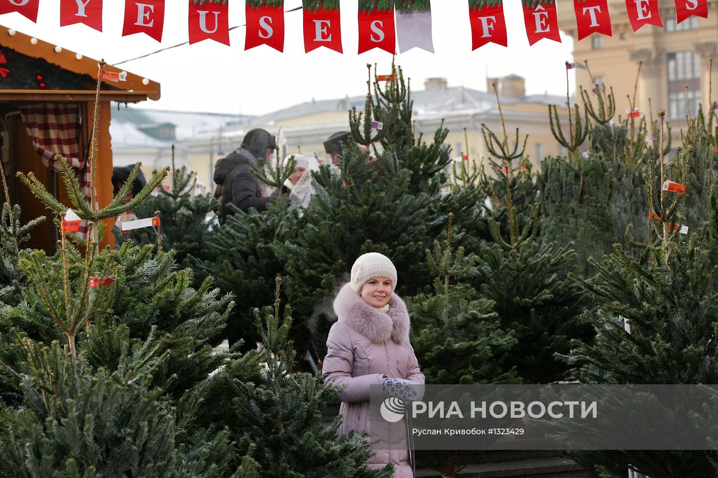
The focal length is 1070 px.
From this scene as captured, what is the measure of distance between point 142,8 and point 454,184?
4607 mm

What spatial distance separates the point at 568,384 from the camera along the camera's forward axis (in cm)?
618

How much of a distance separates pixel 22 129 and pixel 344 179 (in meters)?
5.29

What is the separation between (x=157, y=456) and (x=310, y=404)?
115cm

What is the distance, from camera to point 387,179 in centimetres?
856

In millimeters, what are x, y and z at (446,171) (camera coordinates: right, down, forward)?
(855, -664, 10544)

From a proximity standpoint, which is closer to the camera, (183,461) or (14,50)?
(183,461)

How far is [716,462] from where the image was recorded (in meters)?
5.31

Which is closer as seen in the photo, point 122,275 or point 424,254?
point 122,275

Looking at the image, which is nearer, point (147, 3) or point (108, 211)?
point (108, 211)

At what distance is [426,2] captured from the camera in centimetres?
954

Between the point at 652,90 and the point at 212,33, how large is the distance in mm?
66595

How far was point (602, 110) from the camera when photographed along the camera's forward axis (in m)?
12.8

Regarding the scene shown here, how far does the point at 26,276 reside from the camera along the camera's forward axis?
5932mm

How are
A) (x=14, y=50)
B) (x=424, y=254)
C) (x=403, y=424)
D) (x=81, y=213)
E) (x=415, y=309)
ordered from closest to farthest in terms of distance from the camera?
(x=81, y=213), (x=403, y=424), (x=415, y=309), (x=424, y=254), (x=14, y=50)

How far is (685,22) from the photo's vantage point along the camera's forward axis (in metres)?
72.9

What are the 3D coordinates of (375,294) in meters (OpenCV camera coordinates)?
(0.09, 0.29, 5.58)

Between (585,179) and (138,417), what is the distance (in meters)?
7.14

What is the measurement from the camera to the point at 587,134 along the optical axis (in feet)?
36.8

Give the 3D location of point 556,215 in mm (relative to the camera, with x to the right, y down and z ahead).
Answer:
(1839, -223, 10007)

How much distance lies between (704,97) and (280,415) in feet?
211

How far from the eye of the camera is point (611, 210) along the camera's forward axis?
10072 mm

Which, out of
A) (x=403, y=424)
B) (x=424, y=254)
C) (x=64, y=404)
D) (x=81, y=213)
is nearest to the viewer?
(x=64, y=404)
